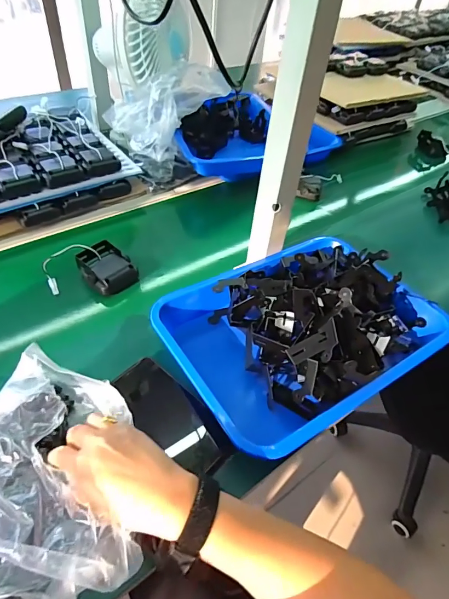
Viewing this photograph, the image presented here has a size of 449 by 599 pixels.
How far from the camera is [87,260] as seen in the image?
612 millimetres

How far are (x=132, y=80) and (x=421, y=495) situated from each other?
128.1cm

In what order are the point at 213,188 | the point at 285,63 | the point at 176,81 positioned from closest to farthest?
the point at 285,63 < the point at 176,81 < the point at 213,188

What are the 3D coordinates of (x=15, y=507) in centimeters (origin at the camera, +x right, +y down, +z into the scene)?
(-16.7, 16.6, 30.6)

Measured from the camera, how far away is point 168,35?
752 millimetres

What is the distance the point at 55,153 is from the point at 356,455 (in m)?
1.15

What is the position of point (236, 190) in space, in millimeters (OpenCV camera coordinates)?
(26, -245, 862)

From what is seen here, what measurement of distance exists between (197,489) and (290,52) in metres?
0.46

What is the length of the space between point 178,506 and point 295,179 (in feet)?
1.40

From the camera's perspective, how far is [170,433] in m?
1.22

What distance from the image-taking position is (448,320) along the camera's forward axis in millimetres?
534

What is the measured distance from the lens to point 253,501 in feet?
3.77

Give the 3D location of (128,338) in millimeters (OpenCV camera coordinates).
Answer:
(-139, 57, 554)

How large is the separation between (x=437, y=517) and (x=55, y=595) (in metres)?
1.12

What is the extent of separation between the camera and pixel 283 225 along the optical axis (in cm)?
60.0

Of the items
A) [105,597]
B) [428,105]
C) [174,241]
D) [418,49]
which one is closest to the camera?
[105,597]

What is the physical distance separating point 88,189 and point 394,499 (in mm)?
1132

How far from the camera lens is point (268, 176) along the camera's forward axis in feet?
1.77

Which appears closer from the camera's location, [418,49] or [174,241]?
[174,241]

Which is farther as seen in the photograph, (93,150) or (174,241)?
(174,241)

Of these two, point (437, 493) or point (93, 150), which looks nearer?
point (93, 150)

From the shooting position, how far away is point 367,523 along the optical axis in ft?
3.54

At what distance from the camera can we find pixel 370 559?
3.395ft
